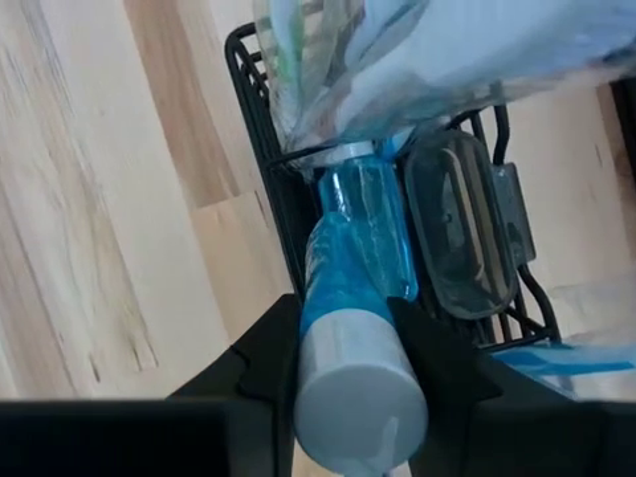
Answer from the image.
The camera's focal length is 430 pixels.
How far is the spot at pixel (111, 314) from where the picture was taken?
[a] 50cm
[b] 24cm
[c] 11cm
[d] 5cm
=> b
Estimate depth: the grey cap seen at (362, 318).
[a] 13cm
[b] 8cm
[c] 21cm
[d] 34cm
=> b
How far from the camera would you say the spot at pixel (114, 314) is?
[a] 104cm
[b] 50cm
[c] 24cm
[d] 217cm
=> c
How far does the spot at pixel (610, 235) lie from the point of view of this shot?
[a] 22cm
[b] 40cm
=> a
